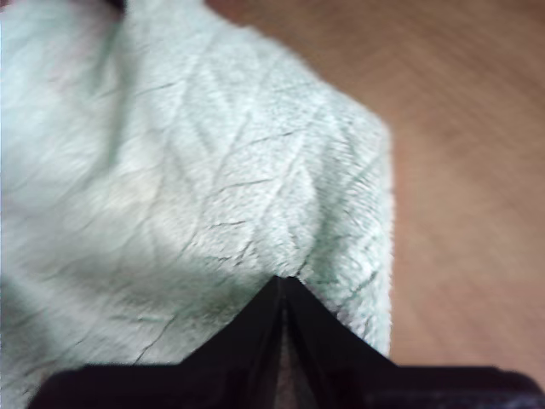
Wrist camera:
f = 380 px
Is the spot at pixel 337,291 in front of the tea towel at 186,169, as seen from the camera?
yes
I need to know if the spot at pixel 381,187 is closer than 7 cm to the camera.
no
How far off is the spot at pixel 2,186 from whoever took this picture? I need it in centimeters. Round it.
17 cm
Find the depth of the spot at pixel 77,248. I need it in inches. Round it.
6 in
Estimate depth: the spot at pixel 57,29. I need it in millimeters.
190 mm
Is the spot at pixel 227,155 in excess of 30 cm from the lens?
no
